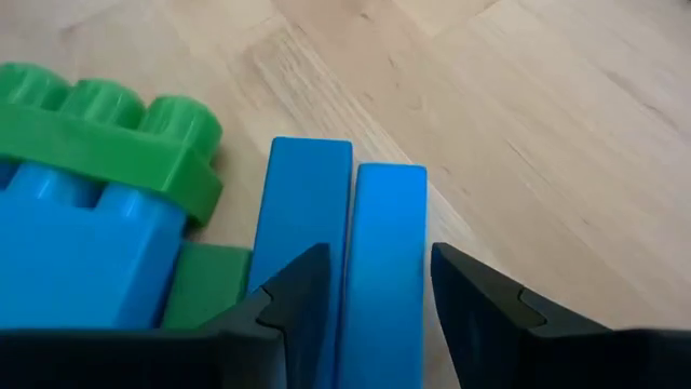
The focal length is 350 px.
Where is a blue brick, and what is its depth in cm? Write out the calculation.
Location: (387, 259)
Endpoints: (344, 275), (423, 277)
Size in pixels = √((423 - 344)² + (277 - 275)²) = 79 px
Physical size ≈ 2.4 cm
Distance from the camera = focal length · physical size / size in pixels = 350 · 2.4 / 79 = 10.6 cm
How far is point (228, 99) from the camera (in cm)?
14.9
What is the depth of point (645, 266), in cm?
12.1
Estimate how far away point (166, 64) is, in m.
0.16
